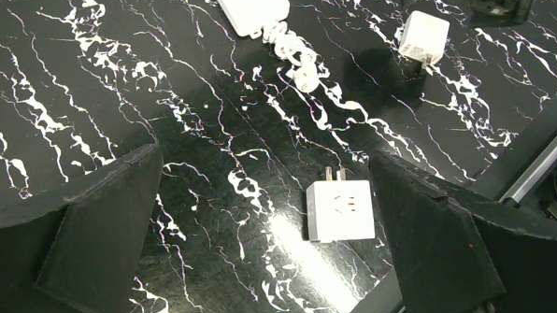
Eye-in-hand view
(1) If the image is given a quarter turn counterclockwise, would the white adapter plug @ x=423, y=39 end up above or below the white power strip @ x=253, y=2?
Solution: above
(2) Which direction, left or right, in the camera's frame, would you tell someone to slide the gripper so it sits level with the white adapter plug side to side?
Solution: right
